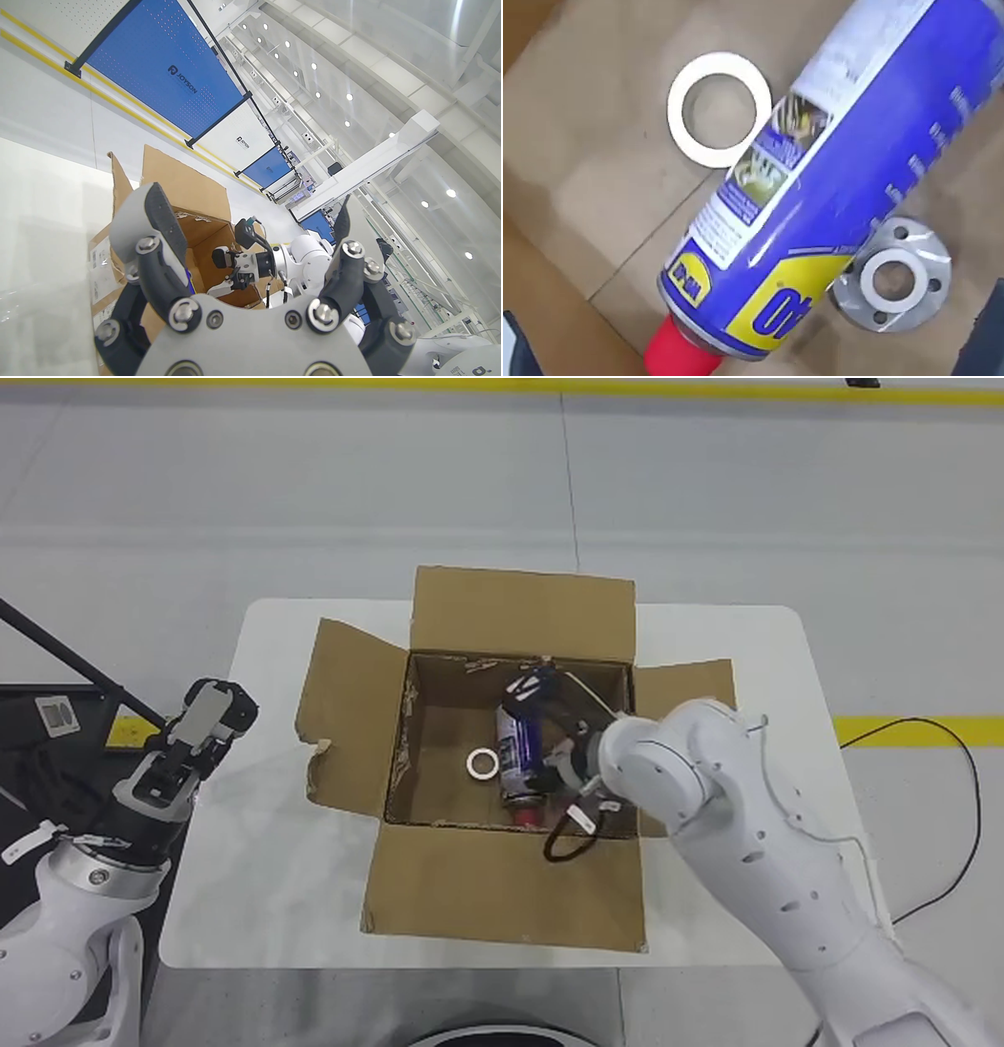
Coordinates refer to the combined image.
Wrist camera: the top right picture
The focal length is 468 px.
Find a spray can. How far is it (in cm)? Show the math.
Pixel: (837, 169)
Edge pixels: (776, 108), (898, 203)
Size in pixels = √((898 - 776)² + (203 - 108)²) = 155 px
Real size ≈ 5.7 cm
Distance = focal length · real size / size in pixels = 468 · 5.7 / 155 = 17.2 cm
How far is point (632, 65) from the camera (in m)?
0.238
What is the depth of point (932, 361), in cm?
24.5
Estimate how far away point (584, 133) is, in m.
0.247
